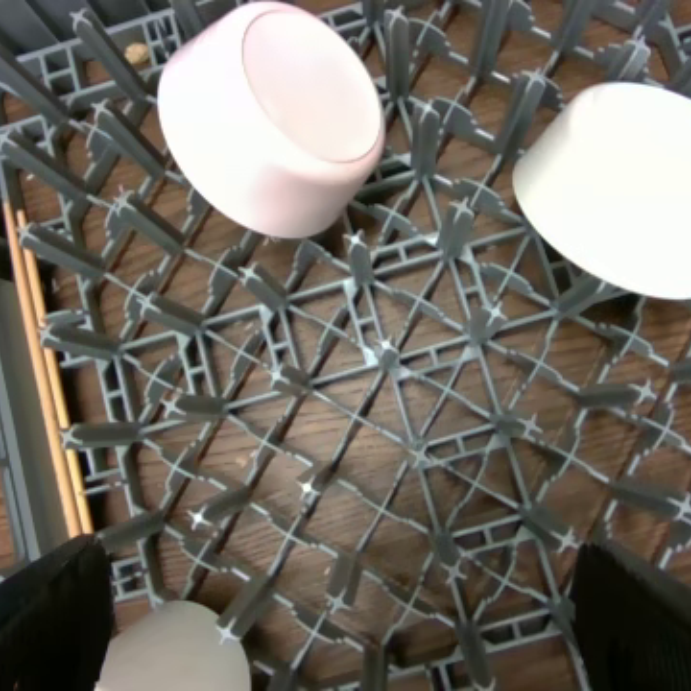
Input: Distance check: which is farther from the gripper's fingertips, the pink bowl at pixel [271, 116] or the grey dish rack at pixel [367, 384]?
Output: grey dish rack
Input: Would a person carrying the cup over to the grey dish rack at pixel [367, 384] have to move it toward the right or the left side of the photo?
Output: right
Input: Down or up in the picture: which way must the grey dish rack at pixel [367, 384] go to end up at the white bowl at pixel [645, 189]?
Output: up
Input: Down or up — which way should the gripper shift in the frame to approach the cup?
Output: down
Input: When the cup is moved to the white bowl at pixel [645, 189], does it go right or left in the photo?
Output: right
